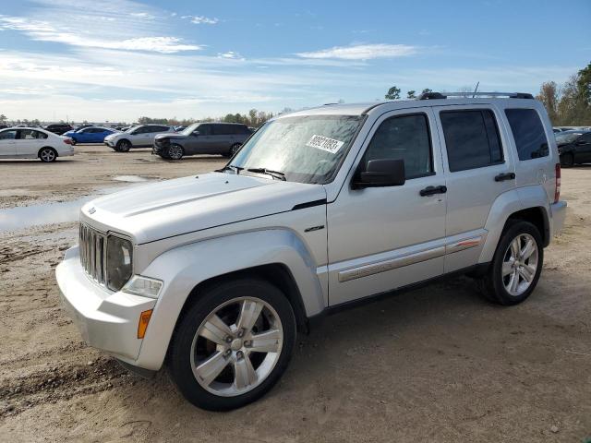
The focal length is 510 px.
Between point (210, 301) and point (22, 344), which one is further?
point (22, 344)

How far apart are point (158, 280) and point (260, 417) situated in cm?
109

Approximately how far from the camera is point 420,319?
469 cm

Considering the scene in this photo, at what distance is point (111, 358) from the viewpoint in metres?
3.94

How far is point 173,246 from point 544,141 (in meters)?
4.01

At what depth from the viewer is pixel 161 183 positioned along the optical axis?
4.33m

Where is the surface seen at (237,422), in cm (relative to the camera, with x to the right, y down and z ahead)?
(-36, 124, 314)

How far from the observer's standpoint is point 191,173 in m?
16.0

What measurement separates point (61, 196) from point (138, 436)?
10078mm

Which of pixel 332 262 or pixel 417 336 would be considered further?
pixel 417 336

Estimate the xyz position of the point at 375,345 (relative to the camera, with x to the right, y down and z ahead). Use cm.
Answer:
(65, 101, 416)

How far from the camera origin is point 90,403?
3361mm

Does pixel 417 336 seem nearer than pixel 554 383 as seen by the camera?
No

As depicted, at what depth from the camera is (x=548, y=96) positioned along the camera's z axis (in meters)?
76.6

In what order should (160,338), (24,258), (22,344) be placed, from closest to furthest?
(160,338) → (22,344) → (24,258)

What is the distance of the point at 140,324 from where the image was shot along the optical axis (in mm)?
2869

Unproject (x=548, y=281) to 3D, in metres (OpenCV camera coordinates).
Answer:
(2.85, 0.67, 5.75)

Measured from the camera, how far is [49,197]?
11.7 m

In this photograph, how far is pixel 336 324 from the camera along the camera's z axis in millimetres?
4617

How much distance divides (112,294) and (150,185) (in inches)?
53.6

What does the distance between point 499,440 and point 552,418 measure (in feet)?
1.51

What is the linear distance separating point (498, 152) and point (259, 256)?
108 inches

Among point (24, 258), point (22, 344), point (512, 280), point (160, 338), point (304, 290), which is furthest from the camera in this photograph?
point (24, 258)
